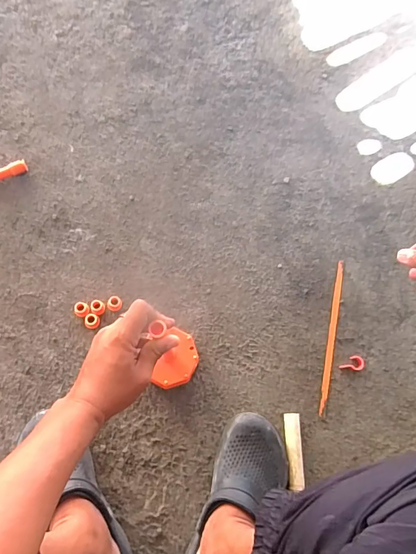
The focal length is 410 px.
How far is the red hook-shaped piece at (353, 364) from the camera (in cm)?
75.3
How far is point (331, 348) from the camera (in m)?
0.77
